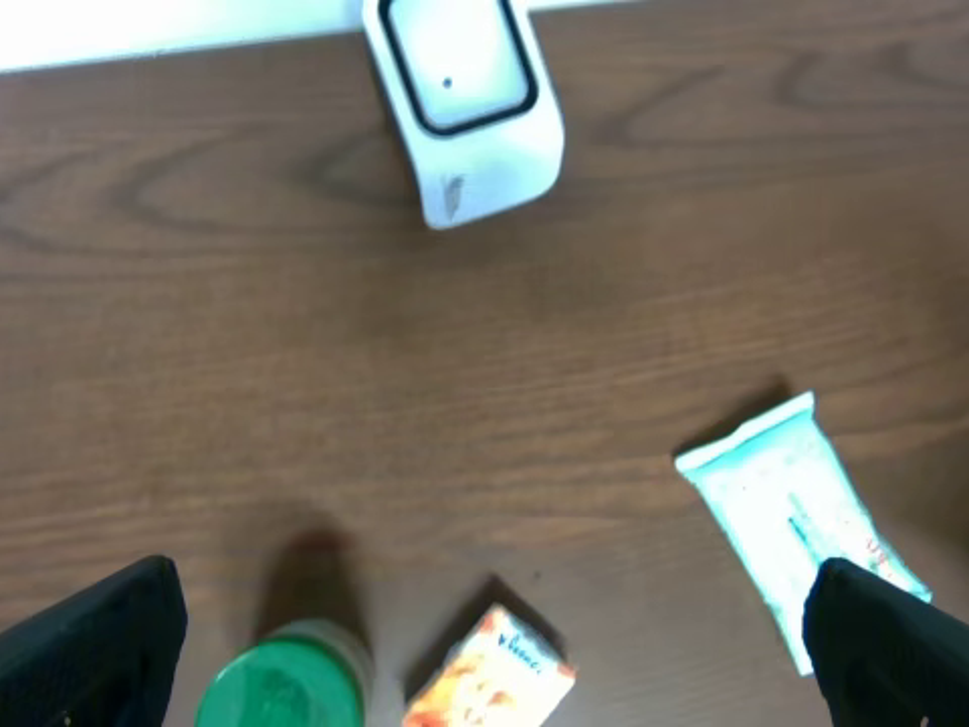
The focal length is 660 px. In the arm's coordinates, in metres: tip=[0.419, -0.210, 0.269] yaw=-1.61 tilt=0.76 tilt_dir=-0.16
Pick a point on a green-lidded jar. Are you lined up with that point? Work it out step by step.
Green-lidded jar: at (293, 685)
Going straight down, the gripper lands at: (431, 574)
Offset right in the picture ≈ -0.055 m
Offset up in the picture ≈ -0.042 m
Picture right, in the arm's axes = (cos(yaw), sin(yaw)) = (cos(-1.61), sin(-1.61)) = (-0.039, -0.999)
Picture up, in the arm's axes = (-sin(yaw), cos(yaw)) = (0.999, -0.039)
Move = offset right · picture right + offset up · picture up = -0.055 · (-0.039, -0.999) + (-0.042) · (0.999, -0.039) = (-0.040, 0.057) m
New position = tip + move = (0.419, -0.210) + (-0.040, 0.057) = (0.379, -0.153) m
Distance to move = √((-0.040)² + 0.057²) = 0.070 m
Lined up (within 0.02 m)? 0.070 ≥ 0.02, so no
